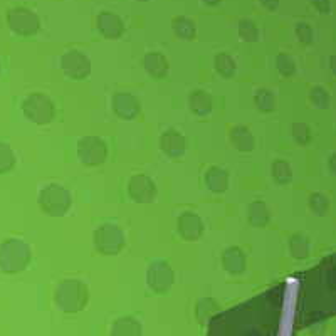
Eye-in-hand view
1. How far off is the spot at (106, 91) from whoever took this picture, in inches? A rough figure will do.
8 inches.
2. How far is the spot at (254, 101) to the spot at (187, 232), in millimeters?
91 millimeters.
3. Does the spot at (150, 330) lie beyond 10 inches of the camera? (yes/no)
No.
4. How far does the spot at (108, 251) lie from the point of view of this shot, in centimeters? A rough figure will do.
19 centimeters.
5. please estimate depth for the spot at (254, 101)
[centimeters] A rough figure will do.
25 centimeters.
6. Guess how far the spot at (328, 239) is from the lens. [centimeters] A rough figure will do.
25 centimeters.
